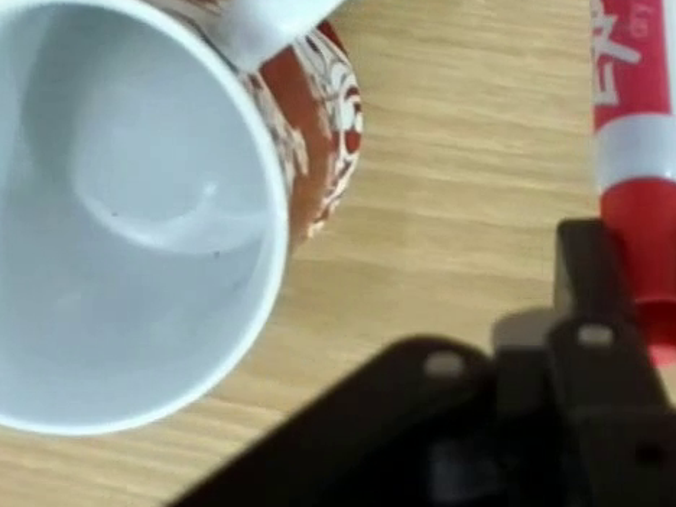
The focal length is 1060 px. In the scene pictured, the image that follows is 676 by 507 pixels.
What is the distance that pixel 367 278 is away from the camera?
29.8cm

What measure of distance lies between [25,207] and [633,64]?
0.171m

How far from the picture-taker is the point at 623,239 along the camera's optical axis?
0.158 meters

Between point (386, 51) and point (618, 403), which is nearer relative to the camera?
point (618, 403)

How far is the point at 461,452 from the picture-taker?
0.385 ft

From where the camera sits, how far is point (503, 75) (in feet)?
0.889

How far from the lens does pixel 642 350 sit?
0.405 feet

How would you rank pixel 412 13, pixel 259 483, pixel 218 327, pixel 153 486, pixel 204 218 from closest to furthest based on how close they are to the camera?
pixel 259 483 < pixel 218 327 < pixel 412 13 < pixel 204 218 < pixel 153 486

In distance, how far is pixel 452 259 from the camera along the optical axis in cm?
29.1

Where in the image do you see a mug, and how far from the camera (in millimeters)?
[75,201], 297 millimeters

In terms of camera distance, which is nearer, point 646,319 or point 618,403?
point 618,403

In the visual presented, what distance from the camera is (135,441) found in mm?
329

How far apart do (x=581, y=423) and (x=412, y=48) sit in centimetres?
18.4

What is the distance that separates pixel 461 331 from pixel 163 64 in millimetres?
109

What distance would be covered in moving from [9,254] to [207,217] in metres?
0.053

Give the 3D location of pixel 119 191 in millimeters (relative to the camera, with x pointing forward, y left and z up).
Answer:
(297, 59, 17)

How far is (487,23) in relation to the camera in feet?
0.876

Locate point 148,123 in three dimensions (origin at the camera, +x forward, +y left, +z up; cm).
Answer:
(28.9, 5.0, 3.5)
